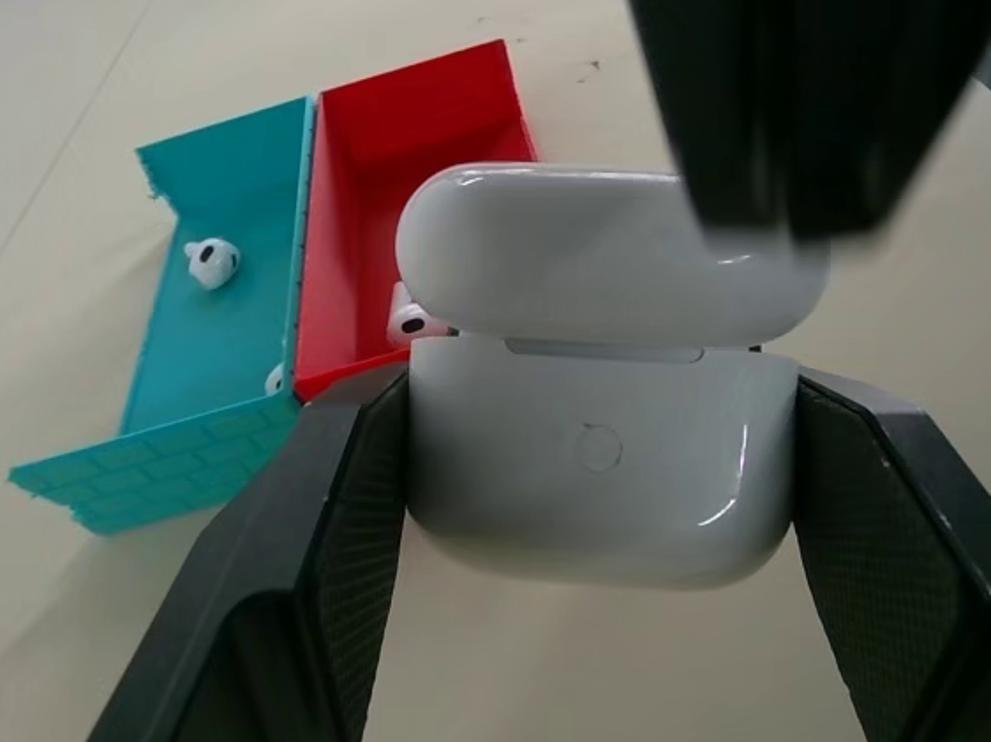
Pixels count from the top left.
Would you mind estimating how wide the white case at (602, 446) is in millimeters? A rough figure will do. Tell me briefly.
roughly 49 millimetres
Which sits in front relative to the camera, the red tray at (364, 182) or the white case at (602, 446)? Tell me briefly.
The closer one is the white case.
